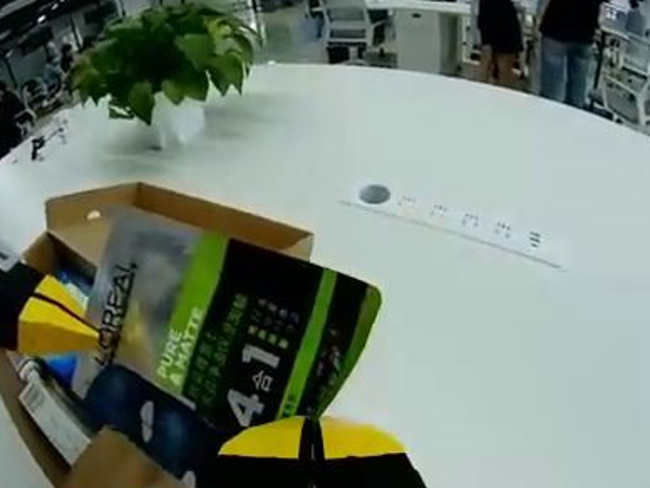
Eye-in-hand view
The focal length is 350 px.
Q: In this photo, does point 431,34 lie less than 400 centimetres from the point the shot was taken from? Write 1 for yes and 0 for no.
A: 1
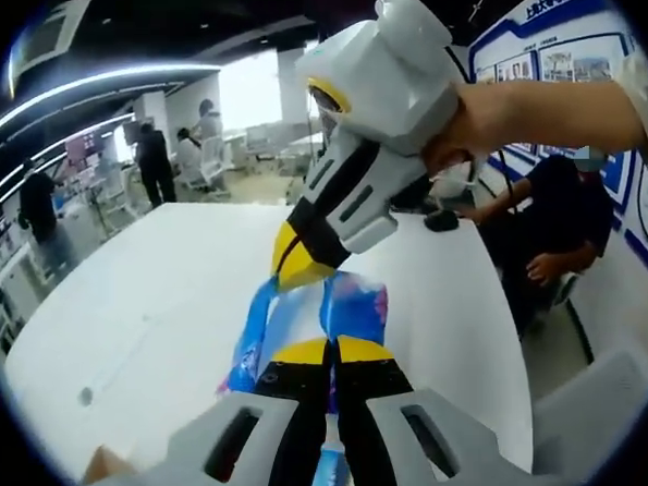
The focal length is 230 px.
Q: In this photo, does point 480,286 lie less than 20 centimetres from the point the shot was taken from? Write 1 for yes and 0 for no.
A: 0
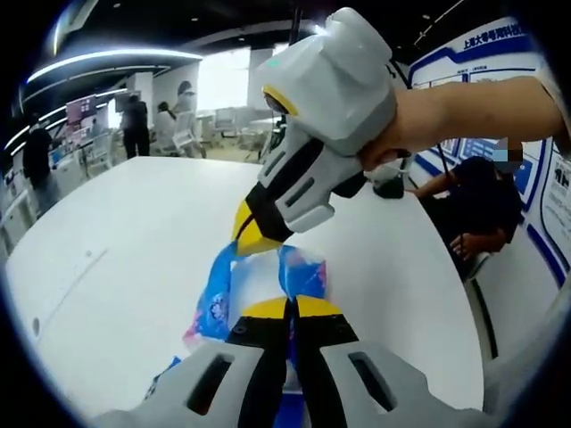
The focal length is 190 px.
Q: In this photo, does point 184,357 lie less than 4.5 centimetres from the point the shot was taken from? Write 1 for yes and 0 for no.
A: 0
